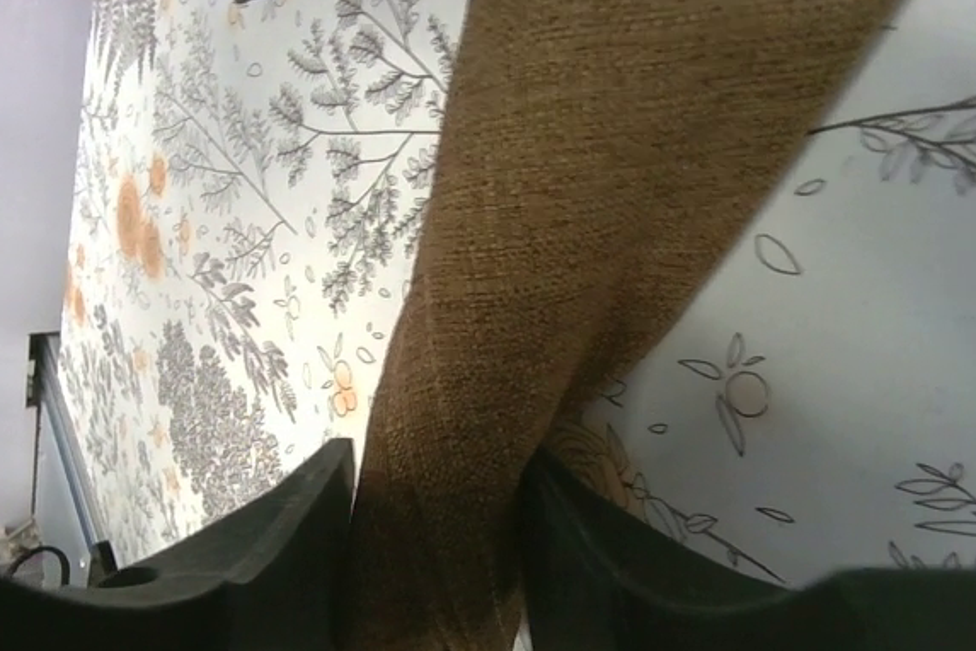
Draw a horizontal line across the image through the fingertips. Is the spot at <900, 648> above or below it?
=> Below.
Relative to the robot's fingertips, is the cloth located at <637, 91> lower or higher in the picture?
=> Higher.
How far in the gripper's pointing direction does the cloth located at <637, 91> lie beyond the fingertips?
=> 1.9 cm.
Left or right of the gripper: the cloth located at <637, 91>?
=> Right.
